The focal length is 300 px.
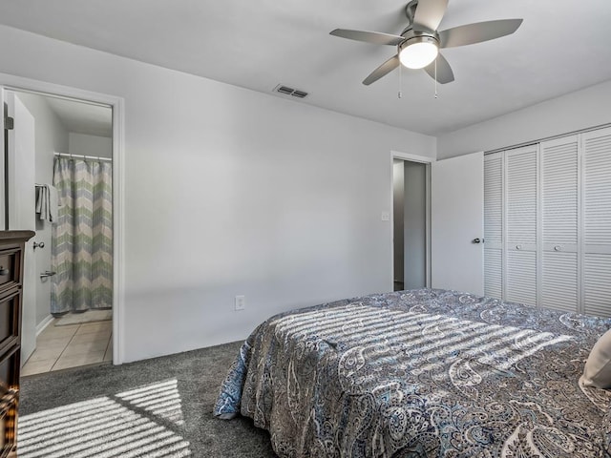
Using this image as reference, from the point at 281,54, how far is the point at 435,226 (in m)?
2.98

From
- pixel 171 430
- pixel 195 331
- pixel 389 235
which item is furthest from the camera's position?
pixel 389 235

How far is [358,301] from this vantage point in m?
1.83

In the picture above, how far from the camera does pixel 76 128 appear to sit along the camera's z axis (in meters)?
4.20

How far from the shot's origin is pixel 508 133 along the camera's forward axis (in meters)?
3.42

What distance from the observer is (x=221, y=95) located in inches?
107

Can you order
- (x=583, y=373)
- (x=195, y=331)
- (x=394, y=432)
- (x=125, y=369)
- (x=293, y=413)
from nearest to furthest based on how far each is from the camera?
1. (x=394, y=432)
2. (x=583, y=373)
3. (x=293, y=413)
4. (x=125, y=369)
5. (x=195, y=331)

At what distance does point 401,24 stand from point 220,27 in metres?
1.19

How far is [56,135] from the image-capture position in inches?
149

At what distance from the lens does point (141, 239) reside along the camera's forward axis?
2393mm

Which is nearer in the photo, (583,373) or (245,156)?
(583,373)

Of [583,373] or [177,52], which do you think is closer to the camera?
[583,373]

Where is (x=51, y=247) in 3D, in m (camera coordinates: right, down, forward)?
(-3.12, 0.23, 3.64)

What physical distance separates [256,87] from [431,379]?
275 centimetres

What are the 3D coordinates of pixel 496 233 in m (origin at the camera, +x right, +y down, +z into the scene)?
(2.30, 0.05, 3.57)

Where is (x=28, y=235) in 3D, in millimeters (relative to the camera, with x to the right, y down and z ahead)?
(-997, 22, 1067)

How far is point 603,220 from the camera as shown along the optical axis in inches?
109

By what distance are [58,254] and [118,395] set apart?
2852 mm

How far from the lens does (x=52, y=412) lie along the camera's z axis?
1.66 metres

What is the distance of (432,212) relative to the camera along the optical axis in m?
4.12

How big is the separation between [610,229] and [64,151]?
21.0ft

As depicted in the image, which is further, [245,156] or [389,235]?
[389,235]

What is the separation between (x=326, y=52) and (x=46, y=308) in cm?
398
